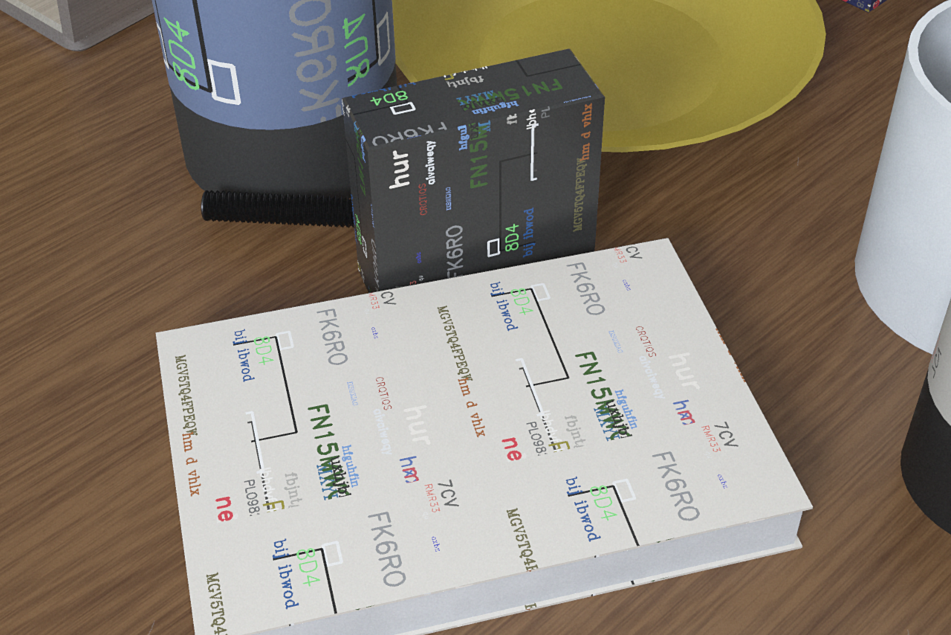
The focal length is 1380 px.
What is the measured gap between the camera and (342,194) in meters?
0.532

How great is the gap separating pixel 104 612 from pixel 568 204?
203 mm

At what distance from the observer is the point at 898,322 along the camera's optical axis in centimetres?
47.7

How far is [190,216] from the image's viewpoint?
52.9 cm

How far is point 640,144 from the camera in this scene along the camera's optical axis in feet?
1.713

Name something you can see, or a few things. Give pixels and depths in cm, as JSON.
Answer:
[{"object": "box", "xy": [475, 170], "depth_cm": 45.2}]

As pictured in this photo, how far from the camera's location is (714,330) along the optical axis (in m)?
0.454

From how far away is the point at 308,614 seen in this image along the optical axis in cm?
37.8

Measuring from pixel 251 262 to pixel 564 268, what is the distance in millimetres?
119

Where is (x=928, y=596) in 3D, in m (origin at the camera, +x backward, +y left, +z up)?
(-0.404, -0.133, -0.082)

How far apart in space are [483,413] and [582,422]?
0.101 feet

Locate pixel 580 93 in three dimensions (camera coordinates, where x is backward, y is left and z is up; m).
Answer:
(-0.450, -0.034, 0.073)

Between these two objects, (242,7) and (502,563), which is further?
(242,7)

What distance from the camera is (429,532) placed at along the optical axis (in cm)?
39.8

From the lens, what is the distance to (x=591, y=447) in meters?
0.419

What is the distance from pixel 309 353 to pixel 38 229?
0.143 metres

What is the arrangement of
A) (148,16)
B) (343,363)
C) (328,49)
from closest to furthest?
(343,363)
(328,49)
(148,16)

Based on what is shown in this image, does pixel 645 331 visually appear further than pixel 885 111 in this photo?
No
